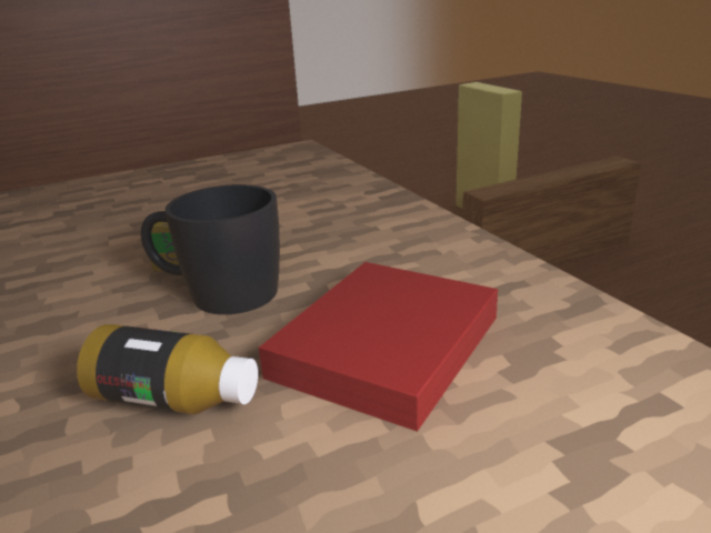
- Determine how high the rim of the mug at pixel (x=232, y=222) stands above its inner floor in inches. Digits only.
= 3
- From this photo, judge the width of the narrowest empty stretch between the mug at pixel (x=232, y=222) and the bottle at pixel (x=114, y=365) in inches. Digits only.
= 3
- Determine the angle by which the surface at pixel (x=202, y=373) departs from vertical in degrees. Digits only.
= 35
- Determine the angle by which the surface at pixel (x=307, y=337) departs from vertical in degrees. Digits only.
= 90
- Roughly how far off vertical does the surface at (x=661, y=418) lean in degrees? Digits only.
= 90
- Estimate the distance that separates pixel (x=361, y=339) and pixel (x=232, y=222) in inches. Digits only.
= 6
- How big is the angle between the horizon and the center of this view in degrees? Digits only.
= 26
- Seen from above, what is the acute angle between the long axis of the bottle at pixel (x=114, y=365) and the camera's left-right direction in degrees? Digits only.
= 16
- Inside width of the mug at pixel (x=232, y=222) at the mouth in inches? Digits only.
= 3
